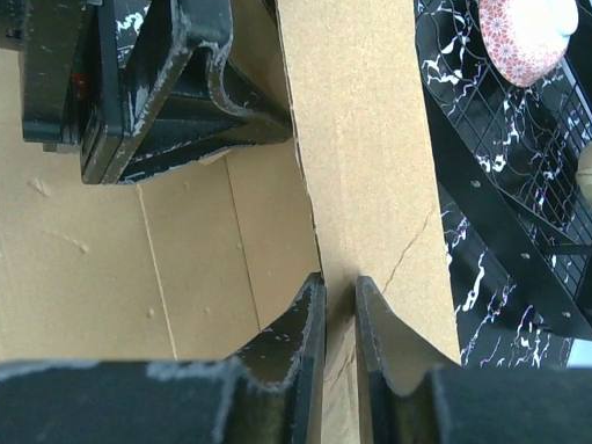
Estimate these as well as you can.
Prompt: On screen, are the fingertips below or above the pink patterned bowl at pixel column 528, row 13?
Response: below

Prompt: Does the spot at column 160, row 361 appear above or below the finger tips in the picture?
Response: below

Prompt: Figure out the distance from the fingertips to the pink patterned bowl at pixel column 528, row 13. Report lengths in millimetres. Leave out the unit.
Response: 398

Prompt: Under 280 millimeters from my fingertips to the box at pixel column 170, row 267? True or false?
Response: true

